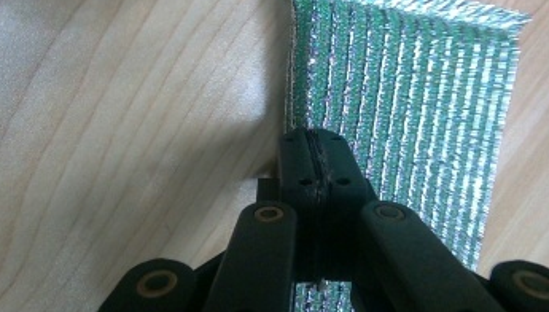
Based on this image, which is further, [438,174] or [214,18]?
[438,174]

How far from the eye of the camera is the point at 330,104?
0.342 ft

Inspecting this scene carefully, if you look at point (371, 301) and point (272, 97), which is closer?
point (371, 301)

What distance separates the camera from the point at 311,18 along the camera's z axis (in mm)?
95

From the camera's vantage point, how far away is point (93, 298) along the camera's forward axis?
110 millimetres

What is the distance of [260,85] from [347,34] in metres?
0.032

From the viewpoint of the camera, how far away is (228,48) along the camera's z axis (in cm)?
10.7

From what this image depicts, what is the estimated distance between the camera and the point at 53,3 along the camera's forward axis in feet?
0.295

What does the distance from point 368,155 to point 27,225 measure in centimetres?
10.6

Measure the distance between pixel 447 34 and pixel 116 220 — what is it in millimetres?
121

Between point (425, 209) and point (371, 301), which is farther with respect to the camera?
point (425, 209)

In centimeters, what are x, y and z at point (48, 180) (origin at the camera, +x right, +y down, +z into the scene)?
(-6.4, 0.7, 9.9)

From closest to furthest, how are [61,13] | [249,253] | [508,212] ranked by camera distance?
1. [249,253]
2. [61,13]
3. [508,212]

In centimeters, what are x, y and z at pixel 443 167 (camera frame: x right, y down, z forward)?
(6.3, 0.4, 12.7)

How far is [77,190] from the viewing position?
0.333 feet

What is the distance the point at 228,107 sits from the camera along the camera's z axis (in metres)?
0.111

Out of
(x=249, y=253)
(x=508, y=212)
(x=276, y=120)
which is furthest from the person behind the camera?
(x=508, y=212)

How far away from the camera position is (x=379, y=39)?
102mm

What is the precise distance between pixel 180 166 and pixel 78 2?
53 mm

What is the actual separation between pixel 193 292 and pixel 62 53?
7.6 cm

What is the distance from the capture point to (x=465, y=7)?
0.112 metres

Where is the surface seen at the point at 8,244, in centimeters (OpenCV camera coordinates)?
(-7.6, 2.5, 9.9)
